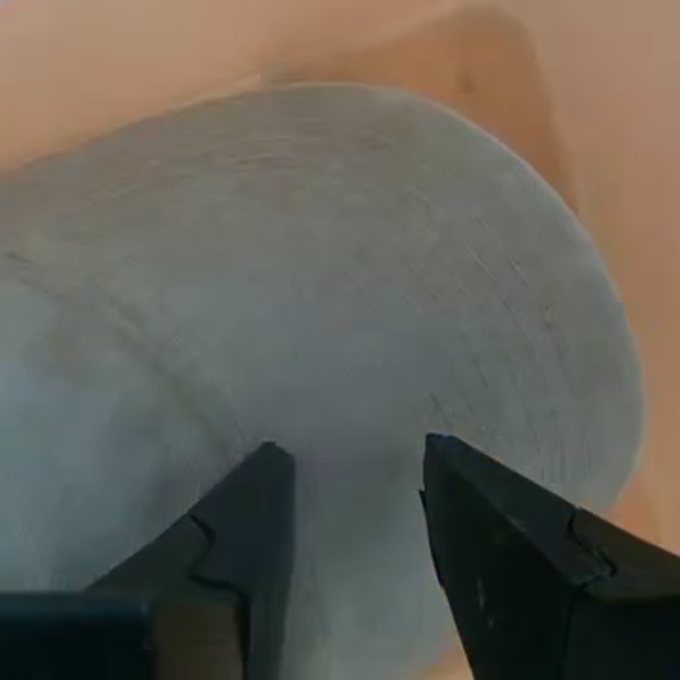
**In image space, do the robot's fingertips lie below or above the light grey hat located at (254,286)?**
Below.

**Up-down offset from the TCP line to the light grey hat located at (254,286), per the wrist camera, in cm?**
2.8 cm up.

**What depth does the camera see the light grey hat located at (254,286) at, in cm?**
Approx. 10.9 cm.

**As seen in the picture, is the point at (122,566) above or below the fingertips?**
Below.

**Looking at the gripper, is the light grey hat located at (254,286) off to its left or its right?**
Left.

